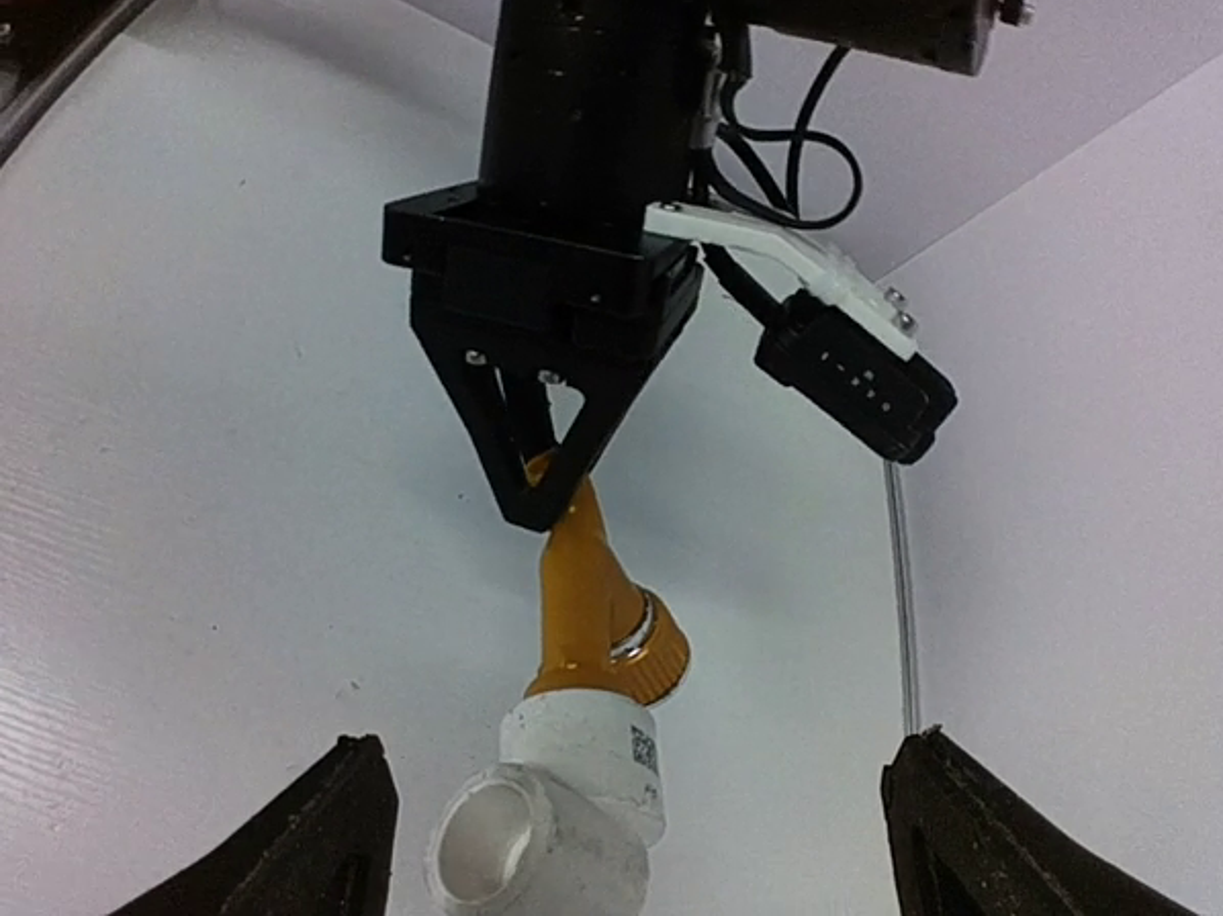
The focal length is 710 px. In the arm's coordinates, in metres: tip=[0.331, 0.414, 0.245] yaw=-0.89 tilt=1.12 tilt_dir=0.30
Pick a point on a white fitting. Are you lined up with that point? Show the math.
White fitting: at (565, 777)
Where the gripper would land if it went straight down: (515, 781)
Offset right in the picture ≈ 0.012 m
Offset up in the picture ≈ 0.001 m
Picture right, in the arm's axes = (cos(yaw), sin(yaw)) = (cos(-0.89), sin(-0.89)) = (0.629, -0.777)
Picture up, in the arm's axes = (-sin(yaw), cos(yaw)) = (0.777, 0.629)
Move = offset right × picture right + offset up × picture up = 0.012 × (0.629, -0.777) + 0.001 × (0.777, 0.629) = (0.008, -0.009) m
New position = tip + move = (0.331, 0.414) + (0.008, -0.009) = (0.339, 0.405) m
Distance to move = √(0.008² + (-0.009)²) = 0.012 m
Lined up (within 0.02 m)? 0.012 < 0.02, so yes
